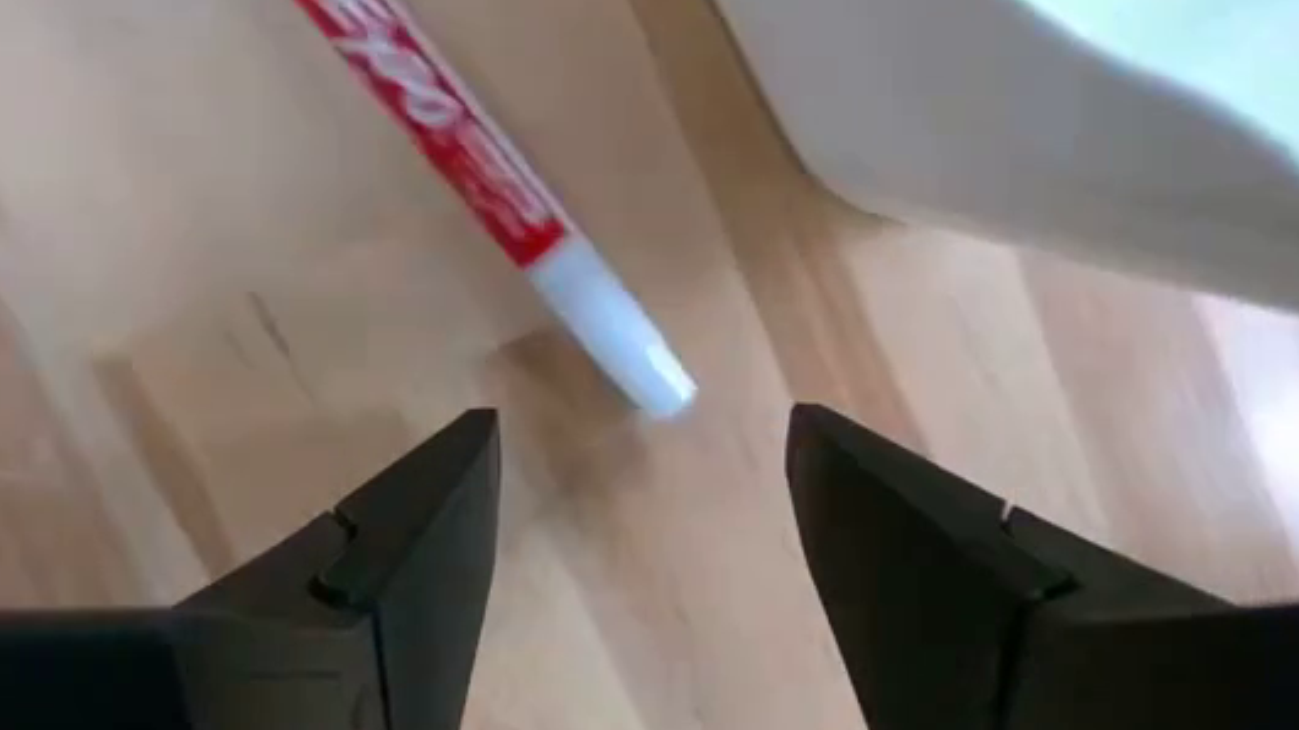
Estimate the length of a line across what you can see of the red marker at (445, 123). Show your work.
True size ≈ 1.0 cm
Edge pixels: (417, 148), (474, 100)
Size in the image = √((474 − 417)² + (148 − 100)²) = 75 px
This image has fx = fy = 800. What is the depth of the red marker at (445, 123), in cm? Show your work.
Depth = focal length × true size / size in the image = 800 × 1.0 / 75 = 10.7 cm
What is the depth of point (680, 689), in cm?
13.0
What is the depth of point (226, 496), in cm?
11.5
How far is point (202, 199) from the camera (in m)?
0.110
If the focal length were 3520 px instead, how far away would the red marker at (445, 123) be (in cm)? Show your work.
Depth = focal length × true size / size in the image = 3520 × 1.0 / 75 = 46.9 cm
